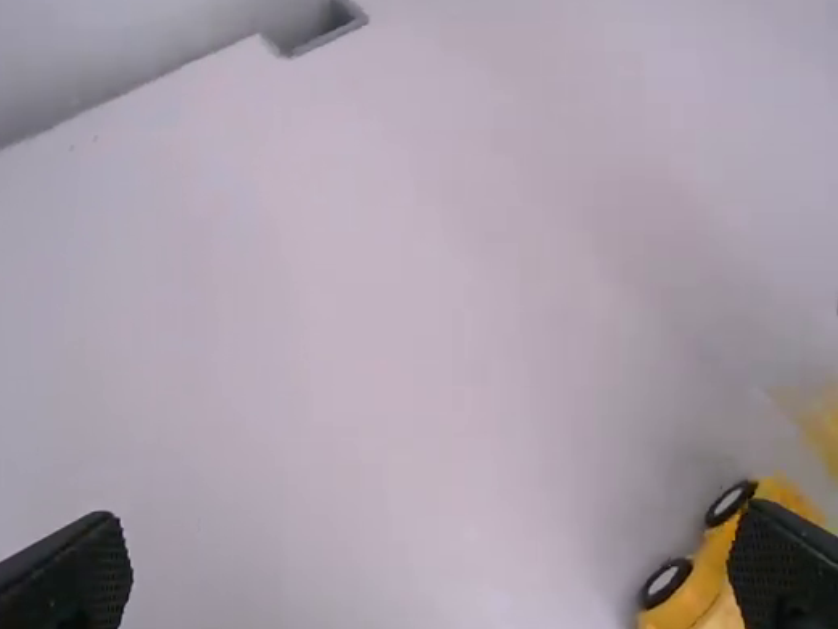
lateral and vertical fingertip move to the yellow car at pixel [690, 618] - 9.9 cm right, 13.4 cm down.
the yellow car at pixel [690, 618] approach depth from the gripper tips - 9.1 cm.
